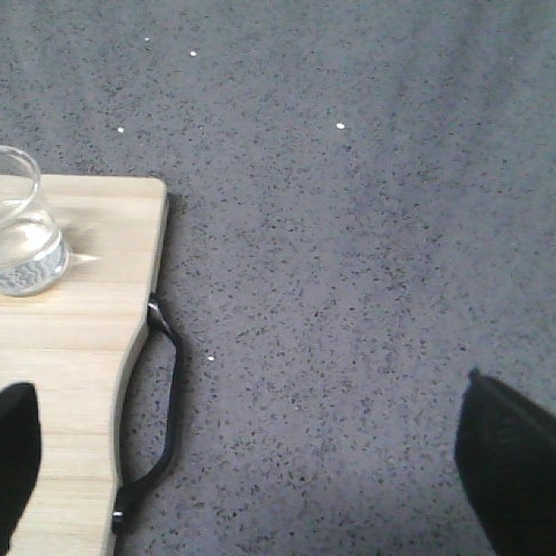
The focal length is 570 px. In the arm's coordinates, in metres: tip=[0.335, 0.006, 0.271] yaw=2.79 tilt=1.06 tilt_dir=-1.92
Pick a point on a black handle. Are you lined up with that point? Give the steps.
Black handle: at (132, 492)
Going straight down, the gripper lands: below the image
Gap right in the image ≈ -0.056 m
Gap up in the image ≈ 0.031 m
Image right, in the arm's axes = (cos(yaw), sin(yaw)) = (cos(2.79), sin(2.79)) = (-0.939, 0.344)
Image up, in the arm's axes = (-sin(yaw), cos(yaw)) = (-0.344, -0.939)
Move = gap right · image right + gap up · image up = -0.056 · (-0.939, 0.344) + 0.031 · (-0.344, -0.939) = (0.042, -0.048) m
Target = tip + move = (0.335, 0.006) + (0.042, -0.048) = (0.377, -0.042) m
Distance to move = √(0.042² + (-0.048)²) = 0.064 m
Lined up (within 0.02 m)? 0.064 ≥ 0.02, so no
